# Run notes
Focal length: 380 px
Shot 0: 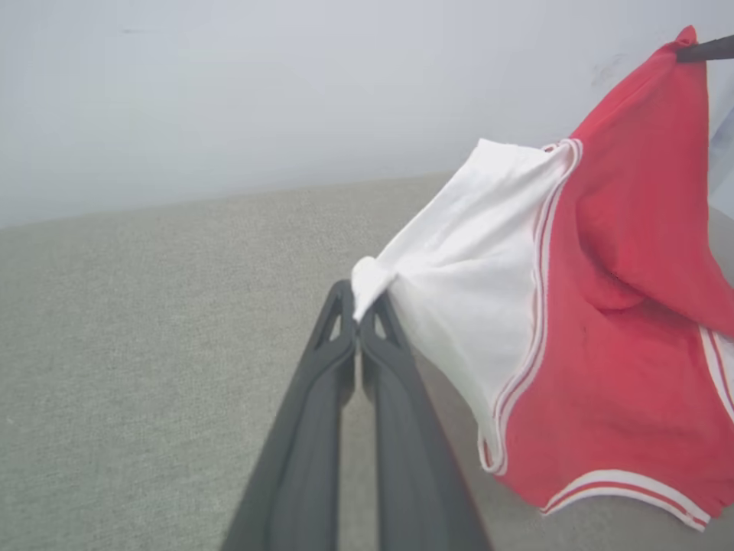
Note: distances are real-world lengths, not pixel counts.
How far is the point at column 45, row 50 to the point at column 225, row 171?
258 mm
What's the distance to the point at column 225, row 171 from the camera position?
605 mm
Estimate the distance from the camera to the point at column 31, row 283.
342 mm
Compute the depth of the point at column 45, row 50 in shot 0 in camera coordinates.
434 mm
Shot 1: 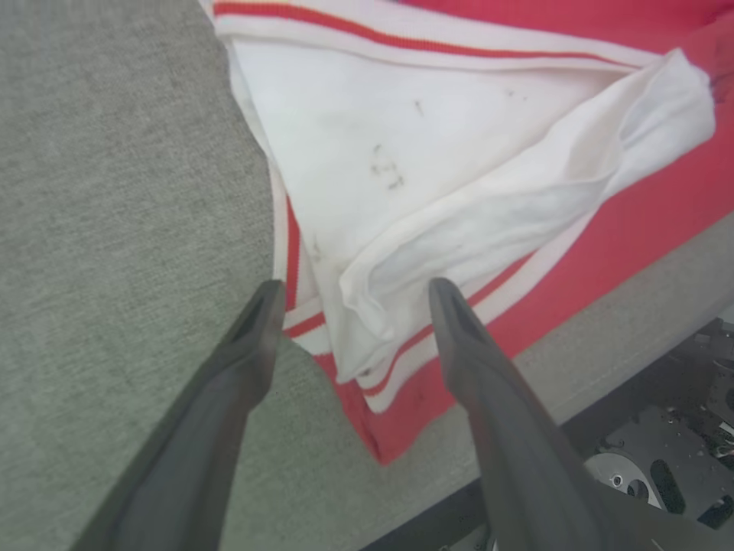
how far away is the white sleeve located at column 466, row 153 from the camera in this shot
120 mm
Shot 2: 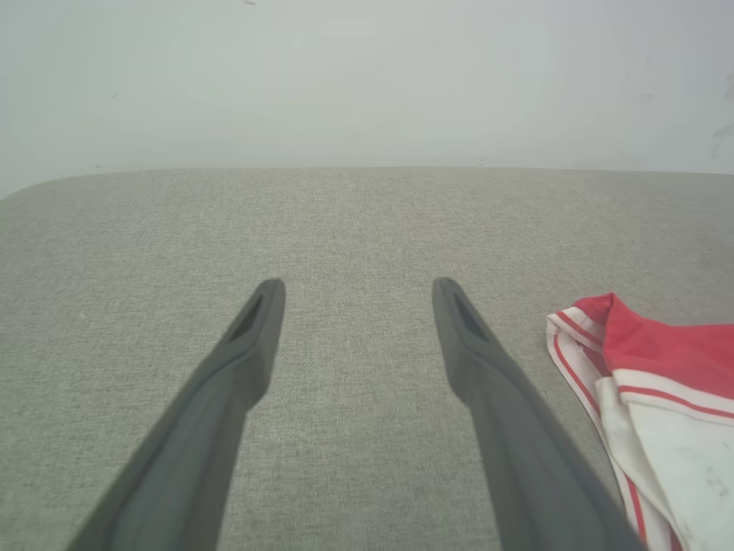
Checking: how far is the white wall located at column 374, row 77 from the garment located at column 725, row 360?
525 mm
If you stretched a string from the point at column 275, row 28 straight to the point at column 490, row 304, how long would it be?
478 mm
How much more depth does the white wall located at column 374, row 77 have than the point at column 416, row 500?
373 mm
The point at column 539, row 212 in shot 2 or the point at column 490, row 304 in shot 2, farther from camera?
the point at column 539, row 212 in shot 2
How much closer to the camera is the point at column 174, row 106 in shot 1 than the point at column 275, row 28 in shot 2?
384 mm
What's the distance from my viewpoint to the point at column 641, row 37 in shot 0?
686 mm
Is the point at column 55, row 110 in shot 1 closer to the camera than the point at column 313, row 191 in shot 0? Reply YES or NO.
YES
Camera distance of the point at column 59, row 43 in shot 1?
112 mm
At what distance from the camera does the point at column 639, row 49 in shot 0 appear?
700 mm
